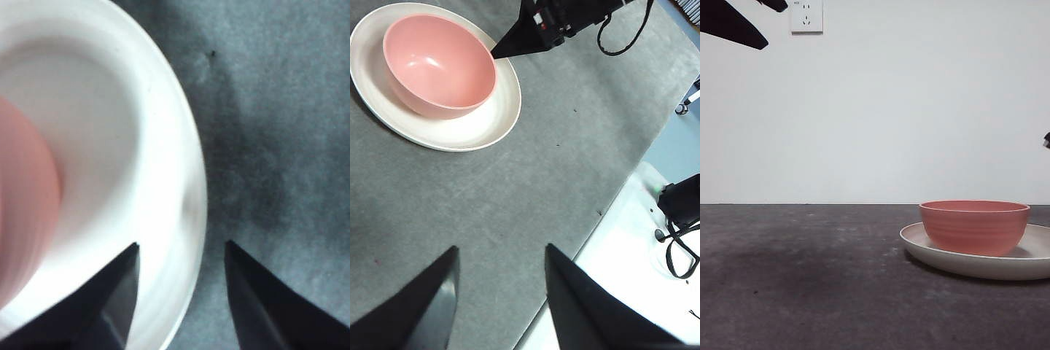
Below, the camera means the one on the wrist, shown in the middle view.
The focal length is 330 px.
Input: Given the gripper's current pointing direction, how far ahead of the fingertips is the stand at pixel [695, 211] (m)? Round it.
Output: 0.32 meters
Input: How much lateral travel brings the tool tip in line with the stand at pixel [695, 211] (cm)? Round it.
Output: right by 27 centimeters
